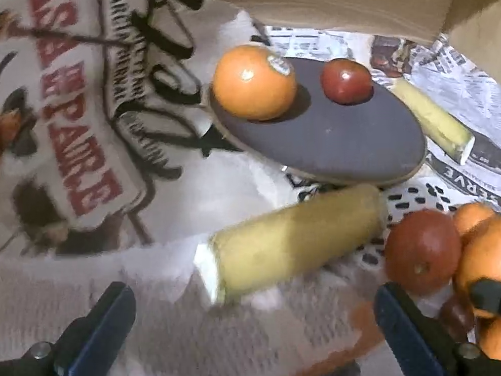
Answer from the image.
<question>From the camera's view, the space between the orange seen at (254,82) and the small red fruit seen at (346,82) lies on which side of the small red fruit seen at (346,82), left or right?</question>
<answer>left</answer>
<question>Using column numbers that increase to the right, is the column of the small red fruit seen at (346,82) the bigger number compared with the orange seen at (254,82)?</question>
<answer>yes</answer>
